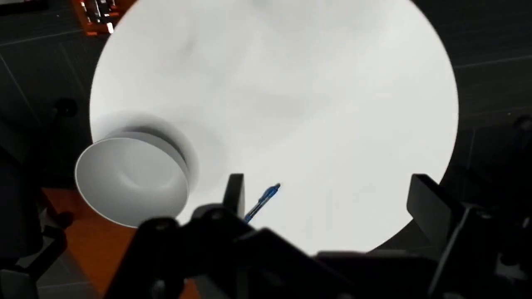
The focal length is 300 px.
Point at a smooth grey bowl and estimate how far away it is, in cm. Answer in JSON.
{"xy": [132, 180], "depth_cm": 53.5}
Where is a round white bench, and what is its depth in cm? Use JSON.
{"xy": [341, 108], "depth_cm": 48.4}
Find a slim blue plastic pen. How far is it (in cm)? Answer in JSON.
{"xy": [262, 202], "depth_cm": 56.2}
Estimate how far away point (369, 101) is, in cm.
48.0
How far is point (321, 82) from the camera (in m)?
0.46
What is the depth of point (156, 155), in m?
0.51
